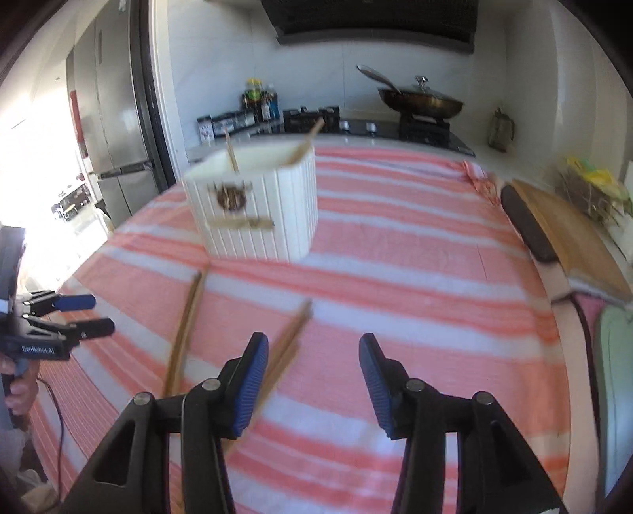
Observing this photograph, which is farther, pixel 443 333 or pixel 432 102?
pixel 432 102

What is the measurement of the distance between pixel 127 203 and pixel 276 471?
1.468 metres

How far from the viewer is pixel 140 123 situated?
0.652 metres

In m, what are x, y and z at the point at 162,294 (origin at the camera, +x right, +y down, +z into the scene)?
(-0.202, 0.028, 0.283)

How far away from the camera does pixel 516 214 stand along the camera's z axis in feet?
1.067

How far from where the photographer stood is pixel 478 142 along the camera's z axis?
28.95 inches

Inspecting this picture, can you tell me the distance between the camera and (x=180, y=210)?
0.456 meters

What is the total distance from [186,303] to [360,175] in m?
0.443

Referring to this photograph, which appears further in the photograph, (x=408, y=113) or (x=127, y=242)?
(x=408, y=113)

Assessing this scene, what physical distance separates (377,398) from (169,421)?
77mm

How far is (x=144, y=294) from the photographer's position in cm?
28.4

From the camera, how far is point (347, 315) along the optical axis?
9.71 inches

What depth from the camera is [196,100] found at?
0.700 metres

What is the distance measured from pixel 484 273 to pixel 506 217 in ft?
0.775

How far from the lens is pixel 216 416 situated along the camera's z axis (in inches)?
2.53

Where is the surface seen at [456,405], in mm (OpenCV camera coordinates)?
(51, 47, 66)

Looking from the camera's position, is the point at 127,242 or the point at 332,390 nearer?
the point at 332,390

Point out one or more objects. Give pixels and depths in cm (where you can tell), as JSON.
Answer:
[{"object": "fridge", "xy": [110, 118]}, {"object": "lidded wok", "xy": [419, 102], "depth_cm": 55.9}, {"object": "cream ribbed utensil holder", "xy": [257, 205], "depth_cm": 26.1}, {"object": "wooden cutting board", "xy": [569, 245]}]
